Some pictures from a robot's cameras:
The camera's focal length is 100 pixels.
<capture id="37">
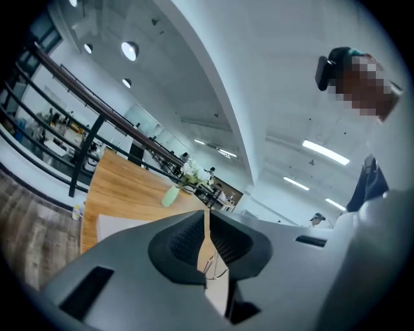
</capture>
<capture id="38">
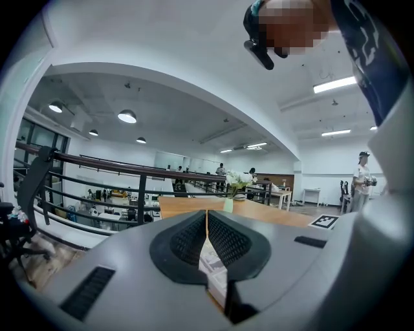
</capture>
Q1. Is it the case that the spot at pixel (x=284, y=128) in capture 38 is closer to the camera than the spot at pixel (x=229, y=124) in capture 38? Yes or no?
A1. Yes

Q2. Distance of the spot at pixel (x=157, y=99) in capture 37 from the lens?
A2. 4.08 meters

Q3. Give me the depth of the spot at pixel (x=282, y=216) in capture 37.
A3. 3.85 meters

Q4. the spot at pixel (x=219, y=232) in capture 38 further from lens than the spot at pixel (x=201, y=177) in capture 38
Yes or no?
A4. No

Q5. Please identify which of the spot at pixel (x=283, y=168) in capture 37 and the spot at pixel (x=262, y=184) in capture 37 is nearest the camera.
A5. The spot at pixel (x=283, y=168) in capture 37

